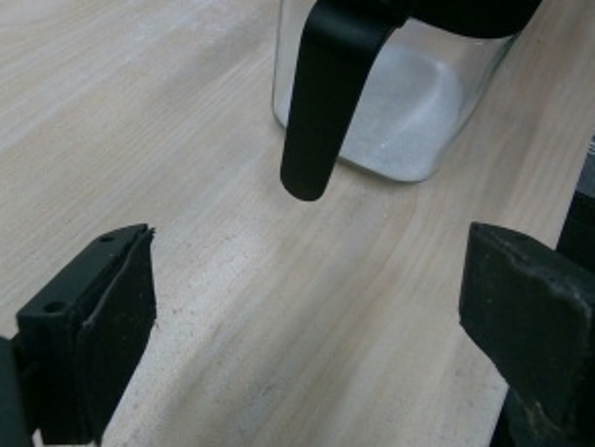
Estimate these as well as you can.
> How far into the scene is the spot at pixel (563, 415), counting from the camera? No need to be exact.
73 mm
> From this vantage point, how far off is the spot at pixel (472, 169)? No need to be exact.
185 mm
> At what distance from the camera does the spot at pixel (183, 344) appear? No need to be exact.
132 mm
